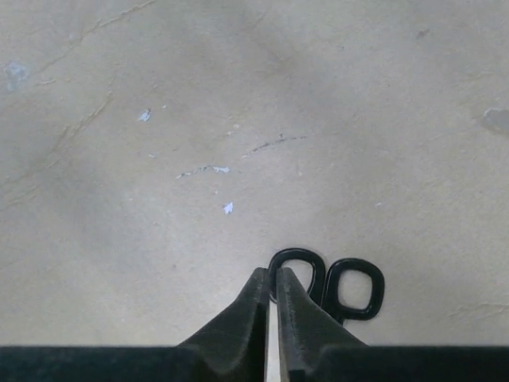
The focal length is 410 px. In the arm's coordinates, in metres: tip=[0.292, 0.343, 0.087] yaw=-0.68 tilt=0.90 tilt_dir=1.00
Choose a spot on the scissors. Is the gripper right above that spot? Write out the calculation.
Scissors: at (323, 287)
Spot straight below the gripper: (293, 260)
Gap right in the image ~ 0.017 m
Gap up in the image ~ -0.015 m
Image right, in the arm's axes = (cos(yaw), sin(yaw)) = (cos(-0.68), sin(-0.68)) = (0.778, -0.629)
Image up, in the arm's axes = (-sin(yaw), cos(yaw)) = (0.629, 0.778)
Move = gap right * image right + gap up * image up = 0.017 * (0.778, -0.629) + (-0.015) * (0.629, 0.778) = (0.004, -0.022) m
Goal = tip + move = (0.292, 0.343) + (0.004, -0.022) = (0.296, 0.321) m
Length of the move = sqrt(0.004**2 + (-0.022)**2) = 0.022 m
Lined up (within 0.02 m)? 0.022 >= 0.02, so no
